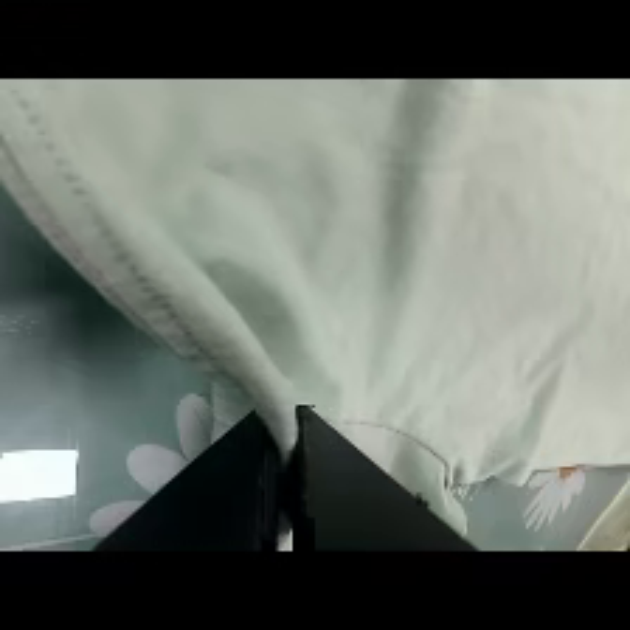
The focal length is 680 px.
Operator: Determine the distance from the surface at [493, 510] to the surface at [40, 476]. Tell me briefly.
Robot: About 30.7 cm apart.
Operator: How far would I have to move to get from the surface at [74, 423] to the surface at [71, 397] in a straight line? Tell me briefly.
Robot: I get 0.8 cm.
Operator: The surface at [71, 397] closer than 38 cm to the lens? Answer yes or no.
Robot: Yes.
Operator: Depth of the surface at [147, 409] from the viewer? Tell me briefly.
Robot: The camera is 19.3 cm from the surface at [147, 409].
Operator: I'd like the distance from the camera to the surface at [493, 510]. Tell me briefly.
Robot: It's about 40.9 cm away.
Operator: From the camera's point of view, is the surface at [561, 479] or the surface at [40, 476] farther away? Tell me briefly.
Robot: The surface at [561, 479].
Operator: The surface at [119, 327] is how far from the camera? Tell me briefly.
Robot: Somewhere near 17.6 cm.
